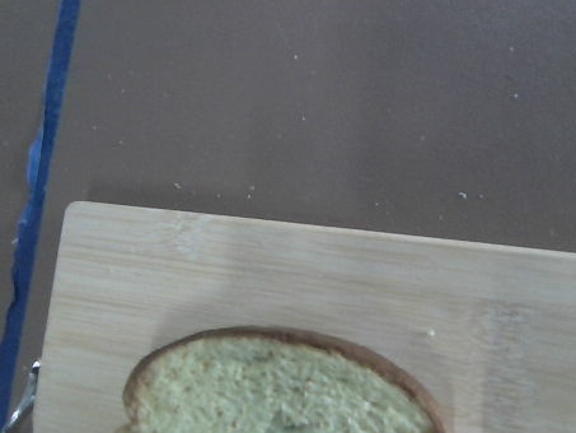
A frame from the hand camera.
the spot at (113, 305) depth value (centimeters): 22.1
farther one between the spot at (19, 363) and the spot at (413, 82): spot at (19, 363)
the spot at (223, 245) distance to camera (centimeters): 21.2
the spot at (513, 105) range from camera (centimeters): 20.0
est. distance the spot at (552, 73) to the spot at (223, 245) (centimeters): 12.9
the spot at (552, 73) camera depth (centimeters): 19.6
the spot at (385, 28) observed depth (centimeters): 21.6
